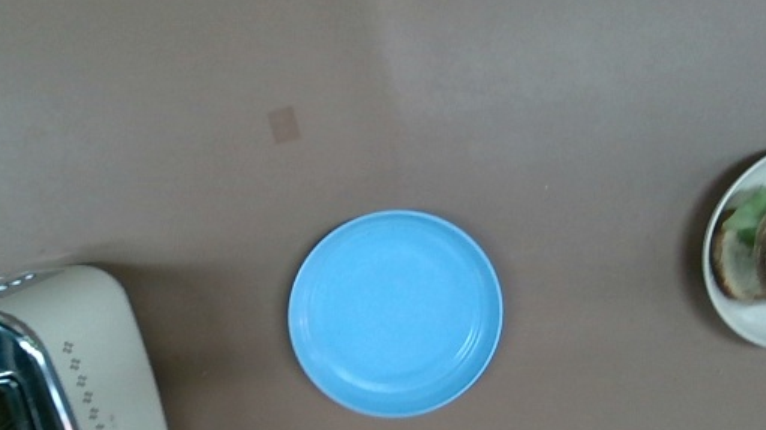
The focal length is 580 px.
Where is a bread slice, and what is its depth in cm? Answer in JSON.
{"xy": [739, 277], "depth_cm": 54.0}
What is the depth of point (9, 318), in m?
0.38
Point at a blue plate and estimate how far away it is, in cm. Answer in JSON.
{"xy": [396, 295], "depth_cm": 54.9}
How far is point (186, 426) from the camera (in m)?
0.58
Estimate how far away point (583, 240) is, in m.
0.55
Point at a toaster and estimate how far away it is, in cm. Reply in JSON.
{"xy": [3, 400], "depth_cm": 39.9}
